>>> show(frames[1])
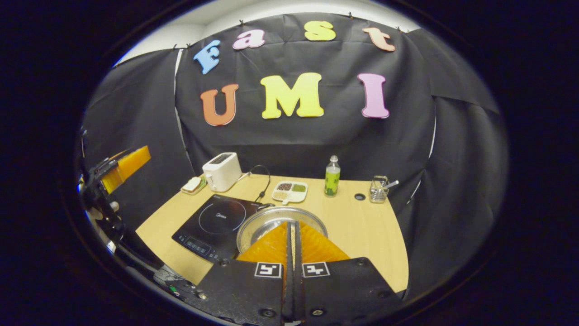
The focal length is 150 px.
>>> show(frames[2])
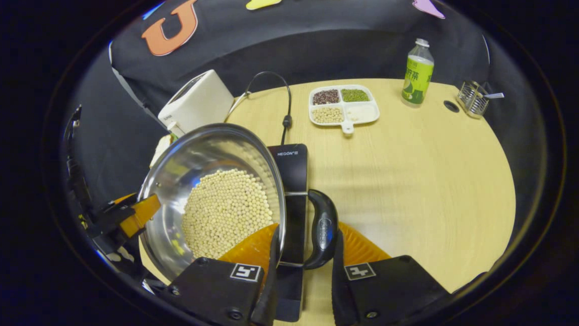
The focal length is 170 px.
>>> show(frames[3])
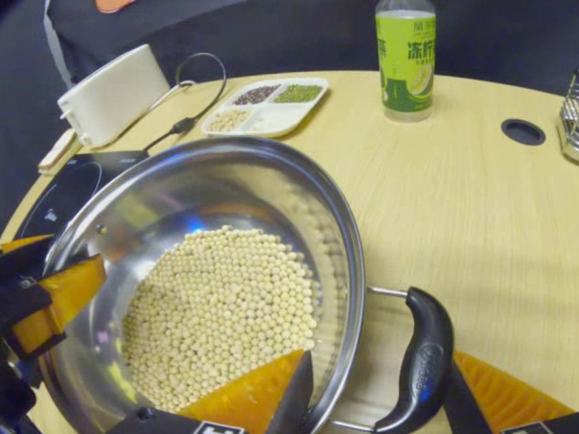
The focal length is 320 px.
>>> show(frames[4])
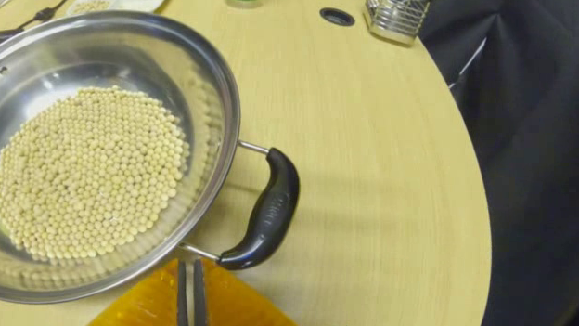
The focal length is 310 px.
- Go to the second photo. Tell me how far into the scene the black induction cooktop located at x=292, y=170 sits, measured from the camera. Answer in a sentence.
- The black induction cooktop located at x=292, y=170 is at a depth of 23.3 cm.
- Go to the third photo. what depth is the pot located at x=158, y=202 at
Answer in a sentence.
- The z-distance from the camera to the pot located at x=158, y=202 is 27.0 cm.
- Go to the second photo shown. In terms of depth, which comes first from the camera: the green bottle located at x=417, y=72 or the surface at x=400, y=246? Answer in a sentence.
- Depth-wise, of the green bottle located at x=417, y=72 and the surface at x=400, y=246, the nearer is the surface at x=400, y=246.
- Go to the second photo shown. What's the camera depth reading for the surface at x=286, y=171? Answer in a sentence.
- From the lens, the surface at x=286, y=171 is about 23.4 cm away.
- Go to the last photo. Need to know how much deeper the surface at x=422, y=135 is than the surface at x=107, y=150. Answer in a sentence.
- Behind the surface at x=107, y=150, at a greater camera distance, sits the surface at x=422, y=135, by 10.9 cm.
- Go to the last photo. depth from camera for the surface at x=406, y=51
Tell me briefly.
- The surface at x=406, y=51 is at a depth of 40.2 cm.
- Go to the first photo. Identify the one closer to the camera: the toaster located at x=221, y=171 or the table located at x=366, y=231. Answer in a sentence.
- Comparing the toaster located at x=221, y=171 and the table located at x=366, y=231, the smaller distance from the camera belongs to the table.
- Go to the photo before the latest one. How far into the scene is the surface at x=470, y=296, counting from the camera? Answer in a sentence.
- From the lens, the surface at x=470, y=296 is about 17.8 cm away.
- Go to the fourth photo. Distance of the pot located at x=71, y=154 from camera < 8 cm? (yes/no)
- no
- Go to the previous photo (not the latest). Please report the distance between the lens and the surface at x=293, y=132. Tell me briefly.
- The surface at x=293, y=132 sits 37.2 cm from the camera.
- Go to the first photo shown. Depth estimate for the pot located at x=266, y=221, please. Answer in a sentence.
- Relative to the camera, the pot located at x=266, y=221 sits at a depth of 46.1 cm.
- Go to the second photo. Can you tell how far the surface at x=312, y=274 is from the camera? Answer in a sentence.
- The surface at x=312, y=274 appears at a camera distance of 18.7 cm.
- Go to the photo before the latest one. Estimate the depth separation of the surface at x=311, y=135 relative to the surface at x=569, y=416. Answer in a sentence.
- Relative to the camera, the surface at x=311, y=135 is deeper than the surface at x=569, y=416 by 31.6 cm.
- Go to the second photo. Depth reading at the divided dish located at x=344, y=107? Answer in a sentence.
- Measured from the camera, the divided dish located at x=344, y=107 is 32.9 cm away.
